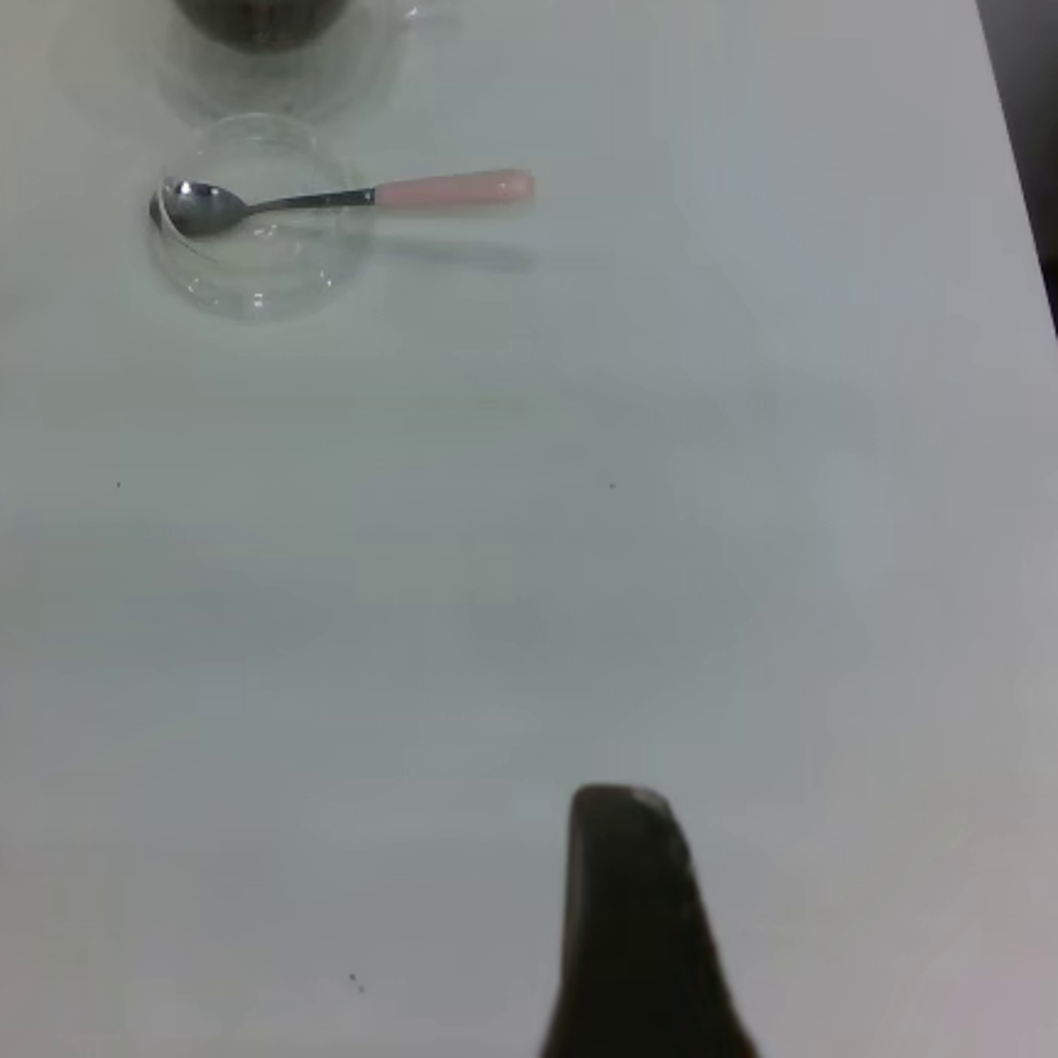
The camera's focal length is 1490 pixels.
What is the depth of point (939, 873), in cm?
46.2
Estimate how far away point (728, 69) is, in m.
0.627
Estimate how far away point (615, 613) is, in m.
0.507
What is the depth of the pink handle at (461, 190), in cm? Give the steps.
Actual size ≈ 6.1 cm
Edges: (375, 198), (531, 184)
Size in pixels = √((531 − 375)² + (198 − 184)²) = 157 px
Depth = focal length × actual size ÷ size in pixels = 1490 × 6.1 ÷ 157 = 57.9 cm
